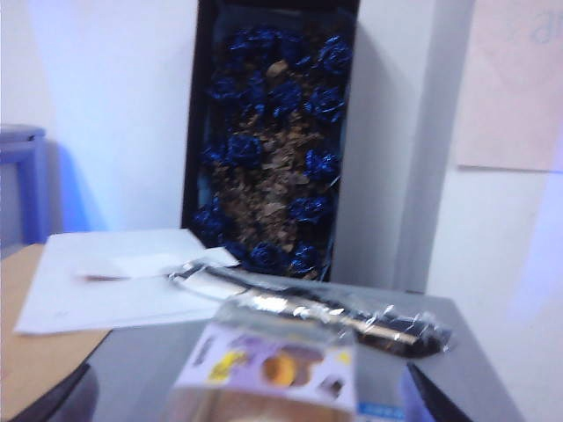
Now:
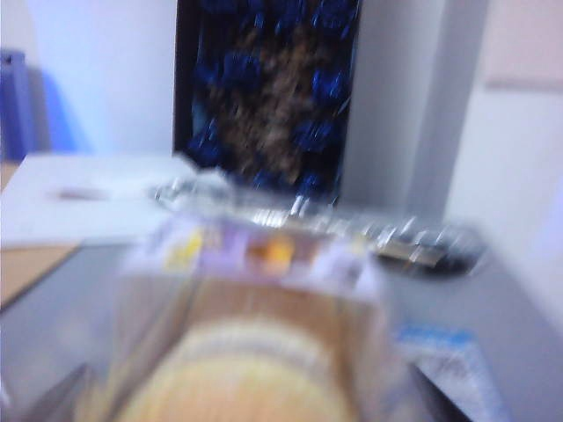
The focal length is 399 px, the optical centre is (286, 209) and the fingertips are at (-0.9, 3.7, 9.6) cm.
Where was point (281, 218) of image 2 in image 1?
[284, 304]
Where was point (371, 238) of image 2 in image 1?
[359, 321]
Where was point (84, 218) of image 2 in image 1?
[110, 302]
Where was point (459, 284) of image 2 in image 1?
[434, 361]
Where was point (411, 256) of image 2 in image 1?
[393, 335]
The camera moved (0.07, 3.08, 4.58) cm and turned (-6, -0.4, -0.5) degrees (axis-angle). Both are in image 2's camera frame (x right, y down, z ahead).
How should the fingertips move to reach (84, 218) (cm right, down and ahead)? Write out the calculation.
Same point in image 1: (110, 302)
Lens distortion: small
Corrected for the turn = (110, 302) rotated by (6, 0.4, 0.5) degrees = (116, 257)
Shift in y = 257 - 218 = 39 px
Pixels from centre = 257 - 209 = 48 px
Depth = (focal length * move down - pixels from centre * move ahead) / shift = (399 * 3.08 - 48 * 4.58) / 39 = (1228.92 - 219.84) / 39 = 1009.08 / 39 = 25.9 cm
Right of the camera = (x - centre x) * depth / focal length = (84 - 286) * 25.9 / 399 = -13.1 cm
Down from the camera = (y - centre y) * depth / focal length = (218 - 209) * 25.9 / 399 = 0.6 cm
From the fingertips = (right, down, depth) - fingertips = (-13.1, 0.6, 25.9) - (-0.9, 3.7, 9.6) = (-12.2, -3.1, 16.3) cm
Between the fingers? no
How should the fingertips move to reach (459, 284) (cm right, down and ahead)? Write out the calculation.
Same point in image 1: (434, 361)
Lens distortion: small
Corrected for the turn = (434, 361) rotated by (6, 0.4, 0.5) degrees = (431, 316)
Shift in y = 316 - 284 = 32 px
Pixels from centre = 316 - 209 = 107 px
Depth = (focal length * move down - pixels from centre * move ahead) / shift = (399 * 3.08 - 107 * 4.58) / 32 = (1228.92 - 490.06) / 32 = 738.86 / 32 = 23.1 cm
Right of the camera = (x - centre x) * depth / focal length = (459 - 286) * 23.1 / 399 = 10.0 cm
Down from the camera = (y - centre y) * depth / focal length = (284 - 209) * 23.1 / 399 = 4.3 cm
From the fingertips = (right, down, depth) - fingertips = (10.0, 4.3, 23.1) - (-0.9, 3.7, 9.6) = (10.9, 0.6, 13.5) cm
Between the fingers? no
